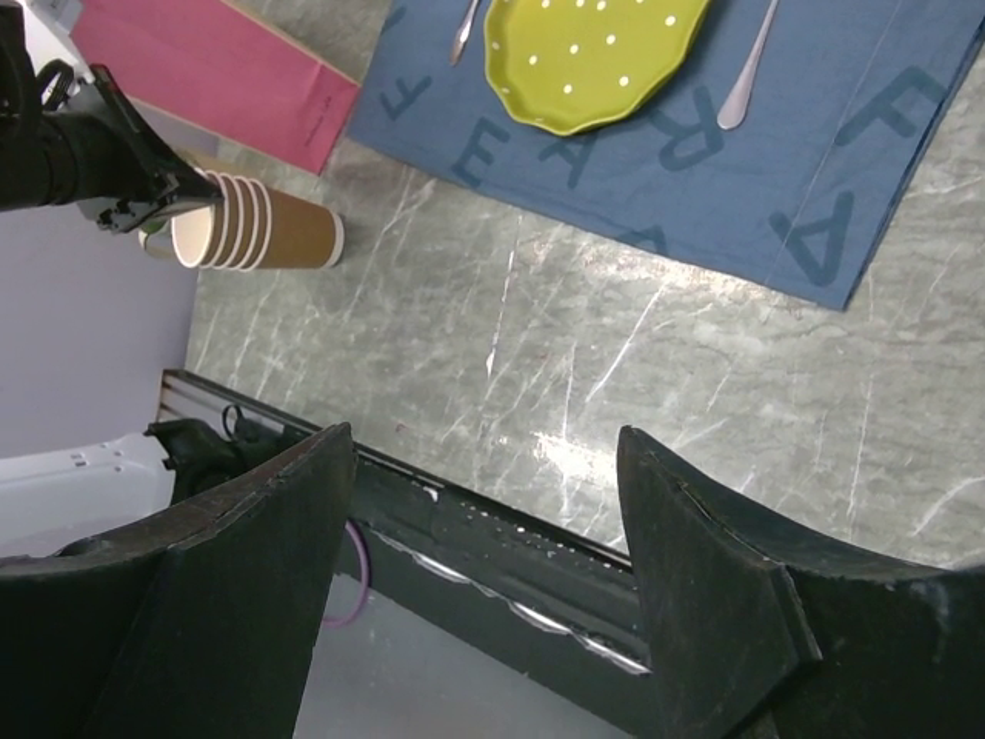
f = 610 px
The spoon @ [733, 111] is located 0.369m from the end effector's fingertips.
